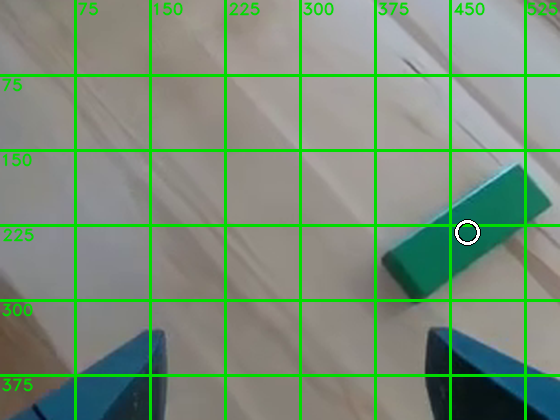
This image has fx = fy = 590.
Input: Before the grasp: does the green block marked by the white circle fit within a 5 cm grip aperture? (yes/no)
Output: yes
